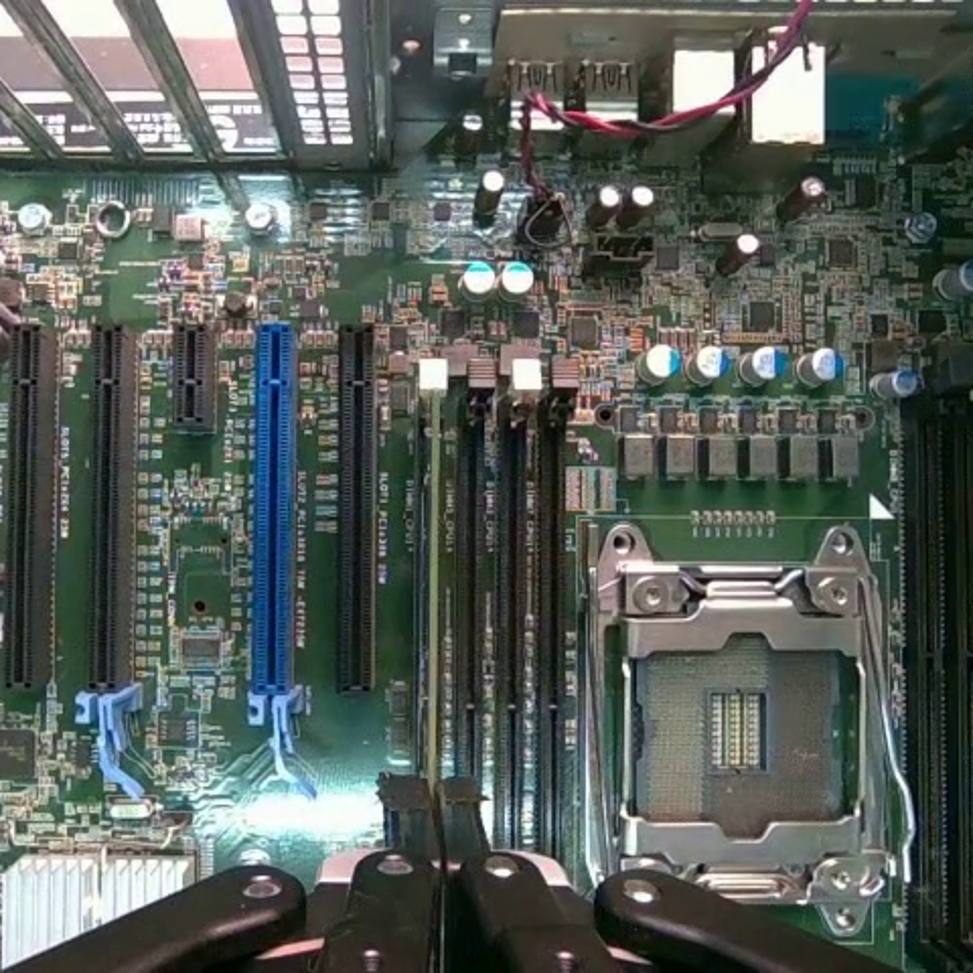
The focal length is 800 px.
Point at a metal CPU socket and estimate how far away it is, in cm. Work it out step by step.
Position in the image: (740, 710)
Edge pixels: (593, 722), (893, 728)
Span in pixels = √((893 − 593)² + (728 − 722)²) = 300 px
Actual span ≈ 7.5 cm
Distance = focal length × actual span ÷ span in pixels = 800 × 7.5 ÷ 300 = 20.0 cm
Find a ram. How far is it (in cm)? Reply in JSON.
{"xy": [428, 609], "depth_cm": 20.0}
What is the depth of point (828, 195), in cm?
20.6
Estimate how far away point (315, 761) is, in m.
0.201
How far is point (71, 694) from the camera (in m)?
0.202
